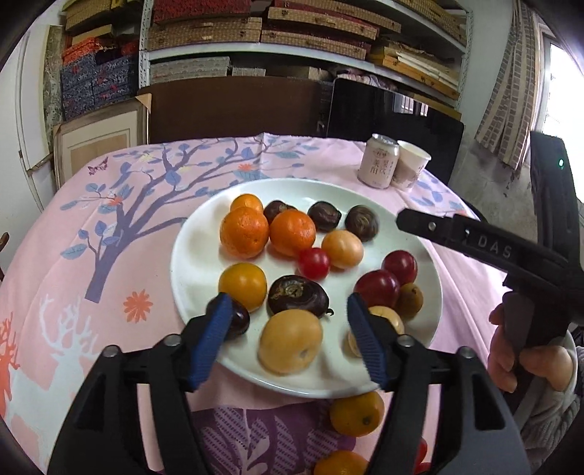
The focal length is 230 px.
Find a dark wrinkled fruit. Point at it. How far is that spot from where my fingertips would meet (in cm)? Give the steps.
Where the fingertips would meet: at (288, 299), depth ≈ 13.1 cm
Dark wrinkled fruit: at (361, 220), depth ≈ 24.6 cm
Forward = object depth − fingertip depth = 24.6 − 13.1 = 11.5 cm
Right of the fingertips ≈ 8.4 cm
Down from the fingertips ≈ -5.8 cm
Total distance = √(forward² + right² + down²) = √(11.5² + 8.4² + (-5.8)²) = 15.4 cm
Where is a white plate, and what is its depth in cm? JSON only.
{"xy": [335, 373], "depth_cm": 13.5}
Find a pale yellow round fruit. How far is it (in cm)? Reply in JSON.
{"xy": [291, 340], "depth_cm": 12.2}
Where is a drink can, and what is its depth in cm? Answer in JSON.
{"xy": [382, 151], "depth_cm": 33.6}
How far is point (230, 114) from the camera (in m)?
0.89
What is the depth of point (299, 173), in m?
0.37
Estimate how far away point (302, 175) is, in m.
0.36
